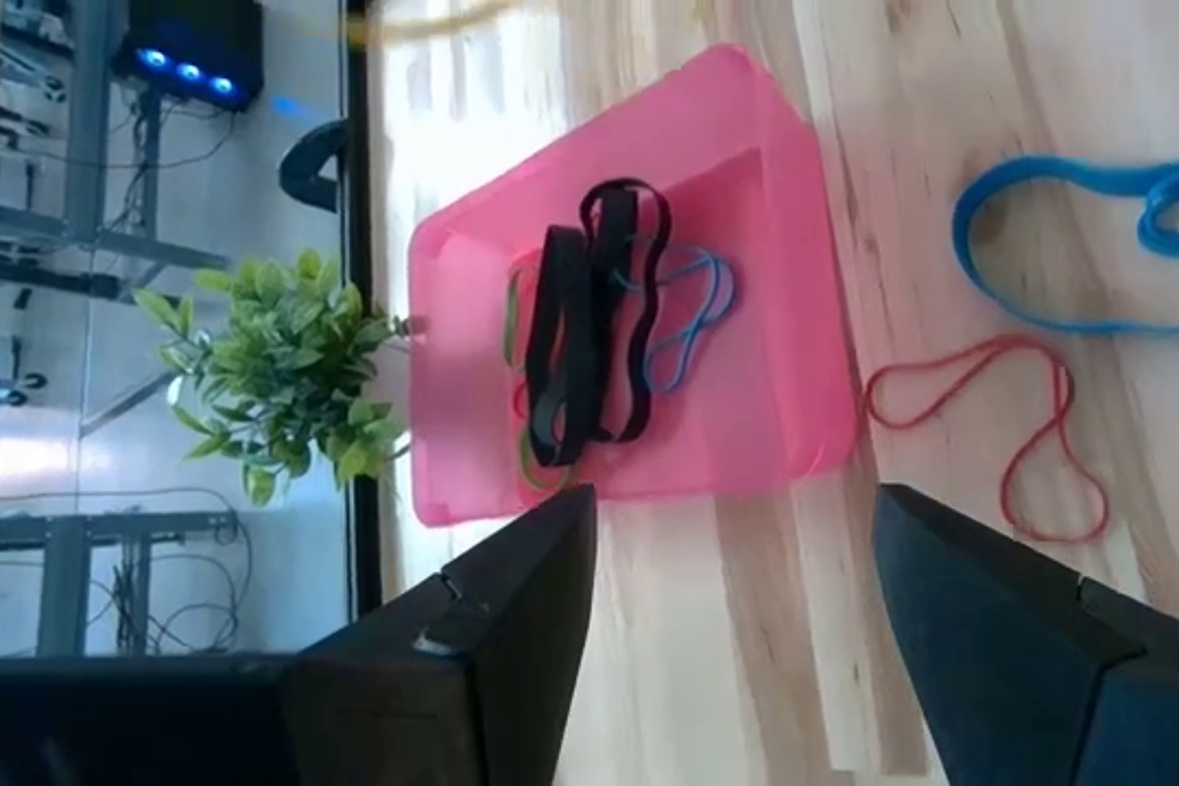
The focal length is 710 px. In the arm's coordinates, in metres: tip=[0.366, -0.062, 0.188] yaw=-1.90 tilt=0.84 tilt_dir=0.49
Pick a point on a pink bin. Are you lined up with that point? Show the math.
Pink bin: pixel (708, 134)
Where the gripper would land if lowered vertically: (1052, 524)
Error right in the picture ≈ -0.131 m
Error up in the picture ≈ 0.191 m
Picture right, in the arm's axes = (cos(yaw), sin(yaw)) = (cos(-1.90), sin(-1.90)) = (-0.323, -0.946)
Picture up, in the arm's axes = (-sin(yaw), cos(yaw)) = (0.946, -0.323)
Move = error right · picture right + error up · picture up = -0.131 · (-0.323, -0.946) + 0.191 · (0.946, -0.323) = (0.223, 0.062) m
Target = tip + move = (0.366, -0.062) + (0.223, 0.062) = (0.589, 0.000) m
Distance to move = √(0.223² + 0.062²) = 0.231 m
Lined up (within 0.02 m)? 0.231 ≥ 0.02, so no
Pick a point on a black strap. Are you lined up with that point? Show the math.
Black strap: pixel (586, 258)
Where the gripper would land if lowered vertically: (1052, 524)
Error right in the picture ≈ -0.215 m
Error up in the picture ≈ 0.146 m
Picture right, in the arm's axes = (cos(yaw), sin(yaw)) = (cos(-1.90), sin(-1.90)) = (-0.323, -0.946)
Picture up, in the arm's axes = (-sin(yaw), cos(yaw)) = (0.946, -0.323)
Move = error right · picture right + error up · picture up = -0.215 · (-0.323, -0.946) + 0.146 · (0.946, -0.323) = (0.208, 0.156) m
Target = tip + move = (0.366, -0.062) + (0.208, 0.156) = (0.574, 0.094) m
Distance to move = √(0.208² + 0.156²) = 0.260 m
Lined up (within 0.02 m)? 0.260 ≥ 0.02, so no
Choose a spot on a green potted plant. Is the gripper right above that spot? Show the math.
Green potted plant: pixel (276, 374)
Where the gripper would land if lowered vertically: (1052, 524)
Error right in the picture ≈ -0.369 m
Error up in the picture ≈ 0.087 m
Picture right, in the arm's axes = (cos(yaw), sin(yaw)) = (cos(-1.90), sin(-1.90)) = (-0.323, -0.946)
Picture up, in the arm's axes = (-sin(yaw), cos(yaw)) = (0.946, -0.323)
Move = error right · picture right + error up · picture up = -0.369 · (-0.323, -0.946) + 0.087 · (0.946, -0.323) = (0.201, 0.321) m
Target = tip + move = (0.366, -0.062) + (0.201, 0.321) = (0.567, 0.259) m
Distance to move = √(0.201² + 0.321²) = 0.379 m
Lined up (within 0.02 m)? 0.379 ≥ 0.02, so no
